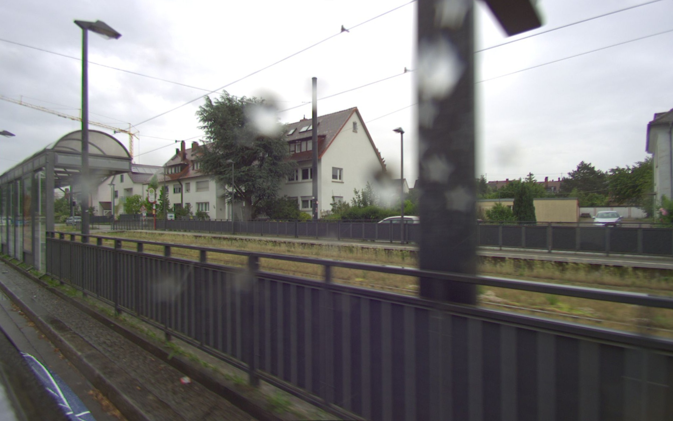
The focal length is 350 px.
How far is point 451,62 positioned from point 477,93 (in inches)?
7.8

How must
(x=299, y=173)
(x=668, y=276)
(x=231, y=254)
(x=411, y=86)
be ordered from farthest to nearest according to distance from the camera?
(x=299, y=173)
(x=231, y=254)
(x=668, y=276)
(x=411, y=86)

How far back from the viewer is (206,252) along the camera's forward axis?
14.0m

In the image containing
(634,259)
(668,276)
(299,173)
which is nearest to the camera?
(668,276)

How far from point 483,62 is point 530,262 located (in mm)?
8900

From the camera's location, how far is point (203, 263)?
1115 centimetres

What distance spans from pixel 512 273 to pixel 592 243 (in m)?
3.45

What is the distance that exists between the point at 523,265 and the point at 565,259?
0.93 meters

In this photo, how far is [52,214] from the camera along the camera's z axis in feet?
23.3

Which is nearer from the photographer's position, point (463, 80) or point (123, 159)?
point (463, 80)

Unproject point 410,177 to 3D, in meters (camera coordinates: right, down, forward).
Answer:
(0.38, -0.15, 1.67)

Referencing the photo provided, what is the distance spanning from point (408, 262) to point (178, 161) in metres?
55.1

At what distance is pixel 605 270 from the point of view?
801 cm

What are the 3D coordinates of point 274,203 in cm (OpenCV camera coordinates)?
(-553, -55, 3388)

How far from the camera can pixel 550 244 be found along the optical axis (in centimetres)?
1076

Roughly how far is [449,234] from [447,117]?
12.0 m

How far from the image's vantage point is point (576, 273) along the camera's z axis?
8.15 metres

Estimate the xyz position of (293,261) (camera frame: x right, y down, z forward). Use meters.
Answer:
(-1.17, 1.57, 10.85)

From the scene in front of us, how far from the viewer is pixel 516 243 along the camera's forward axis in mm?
11412

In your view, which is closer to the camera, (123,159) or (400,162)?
(123,159)

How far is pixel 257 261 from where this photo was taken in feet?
37.0

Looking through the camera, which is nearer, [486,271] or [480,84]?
[480,84]

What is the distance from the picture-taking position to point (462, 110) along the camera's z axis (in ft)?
5.19
